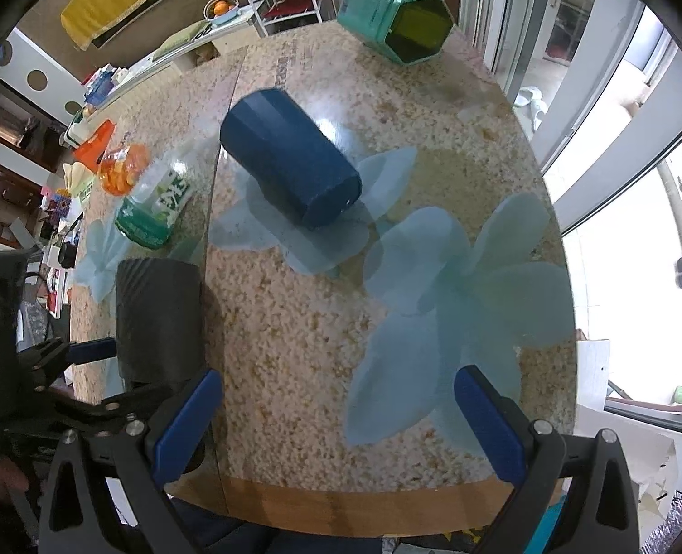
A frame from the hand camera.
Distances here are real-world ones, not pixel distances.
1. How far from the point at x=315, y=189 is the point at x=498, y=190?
15.6 cm
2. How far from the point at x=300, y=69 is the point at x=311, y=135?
19.3 cm
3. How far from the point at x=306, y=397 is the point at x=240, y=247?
14.1 cm
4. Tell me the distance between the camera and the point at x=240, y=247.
23.7 cm
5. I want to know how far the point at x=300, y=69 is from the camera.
27.9 cm
